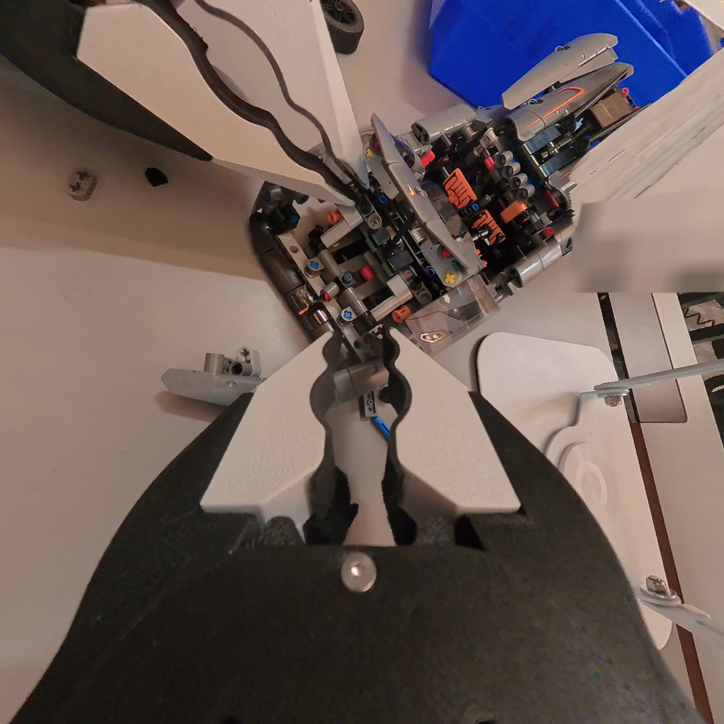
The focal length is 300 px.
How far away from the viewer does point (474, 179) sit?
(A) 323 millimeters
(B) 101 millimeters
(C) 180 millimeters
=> C
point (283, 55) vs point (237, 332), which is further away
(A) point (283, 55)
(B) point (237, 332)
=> B
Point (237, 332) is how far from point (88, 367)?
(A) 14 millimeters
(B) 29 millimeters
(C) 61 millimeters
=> C
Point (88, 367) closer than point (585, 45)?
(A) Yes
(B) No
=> A
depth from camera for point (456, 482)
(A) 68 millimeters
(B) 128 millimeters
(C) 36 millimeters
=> A
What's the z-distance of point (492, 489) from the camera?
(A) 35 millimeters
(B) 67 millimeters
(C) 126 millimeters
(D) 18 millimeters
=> B
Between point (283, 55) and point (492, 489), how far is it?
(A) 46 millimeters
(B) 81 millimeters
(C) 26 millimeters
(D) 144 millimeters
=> D
